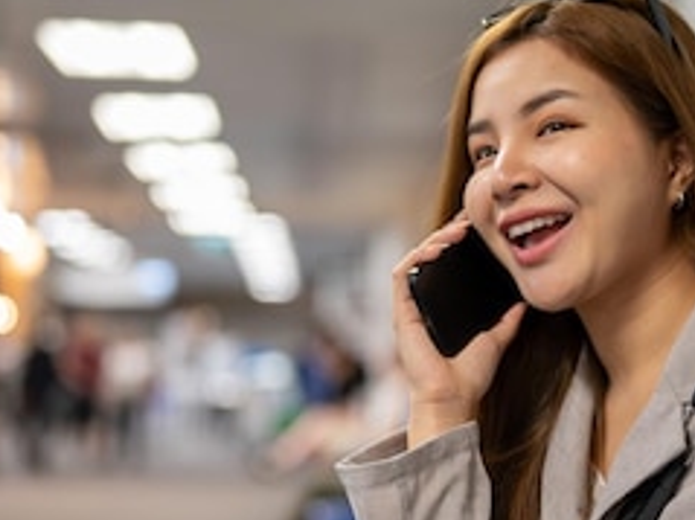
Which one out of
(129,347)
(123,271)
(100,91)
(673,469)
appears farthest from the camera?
(123,271)

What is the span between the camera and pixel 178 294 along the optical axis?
3967 cm

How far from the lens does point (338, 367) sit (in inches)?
387

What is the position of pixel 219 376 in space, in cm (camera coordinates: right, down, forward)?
(-208, 190, 2834)

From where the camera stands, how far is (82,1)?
24.7 feet

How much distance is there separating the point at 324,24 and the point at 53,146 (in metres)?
4.57

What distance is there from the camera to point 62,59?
348 inches

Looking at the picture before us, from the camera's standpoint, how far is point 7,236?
1447 centimetres

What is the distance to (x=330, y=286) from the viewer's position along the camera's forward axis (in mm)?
28092

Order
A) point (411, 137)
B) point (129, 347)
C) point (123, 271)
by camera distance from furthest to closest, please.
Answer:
point (123, 271), point (129, 347), point (411, 137)

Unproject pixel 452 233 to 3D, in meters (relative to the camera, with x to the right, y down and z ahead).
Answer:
(0.10, -0.02, 1.65)

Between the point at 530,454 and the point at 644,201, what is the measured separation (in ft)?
0.89

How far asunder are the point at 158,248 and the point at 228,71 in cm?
1541

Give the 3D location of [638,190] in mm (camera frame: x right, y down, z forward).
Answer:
(259, -62, 1531)

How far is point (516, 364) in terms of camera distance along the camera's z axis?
67.2 inches

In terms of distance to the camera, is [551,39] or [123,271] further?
[123,271]

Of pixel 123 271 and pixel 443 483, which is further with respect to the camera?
pixel 123 271

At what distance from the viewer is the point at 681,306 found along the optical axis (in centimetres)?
158

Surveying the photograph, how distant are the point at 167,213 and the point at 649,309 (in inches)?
630

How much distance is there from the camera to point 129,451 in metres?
20.2

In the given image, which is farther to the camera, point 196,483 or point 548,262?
point 196,483

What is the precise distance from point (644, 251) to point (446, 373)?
22cm

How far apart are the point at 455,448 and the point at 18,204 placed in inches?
513
